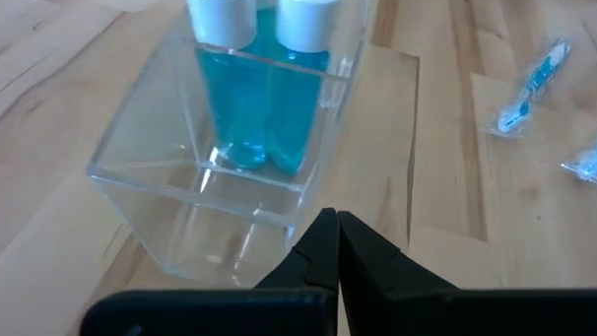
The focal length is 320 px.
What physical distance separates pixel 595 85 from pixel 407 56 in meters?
0.163

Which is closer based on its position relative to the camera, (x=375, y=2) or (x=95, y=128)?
(x=95, y=128)

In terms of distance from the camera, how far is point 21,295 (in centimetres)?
11.8

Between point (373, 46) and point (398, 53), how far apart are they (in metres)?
0.019

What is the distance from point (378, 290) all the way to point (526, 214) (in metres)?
0.153

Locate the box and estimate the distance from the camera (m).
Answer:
[251, 135], 0.149 m

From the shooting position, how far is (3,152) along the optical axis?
0.148 meters

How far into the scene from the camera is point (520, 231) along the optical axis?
0.162 meters

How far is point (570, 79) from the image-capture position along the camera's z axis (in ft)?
0.820

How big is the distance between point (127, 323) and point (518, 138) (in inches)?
9.18

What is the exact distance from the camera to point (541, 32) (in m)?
0.289

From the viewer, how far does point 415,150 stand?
0.597 ft

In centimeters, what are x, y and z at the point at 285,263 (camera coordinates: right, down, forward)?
(-0.3, 2.1, 6.9)

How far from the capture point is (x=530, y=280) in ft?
0.481

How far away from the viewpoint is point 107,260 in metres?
0.128

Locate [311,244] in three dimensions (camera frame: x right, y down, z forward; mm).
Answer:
(3, 19, 79)

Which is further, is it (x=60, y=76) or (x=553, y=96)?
(x=553, y=96)

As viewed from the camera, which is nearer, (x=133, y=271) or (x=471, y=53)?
(x=133, y=271)
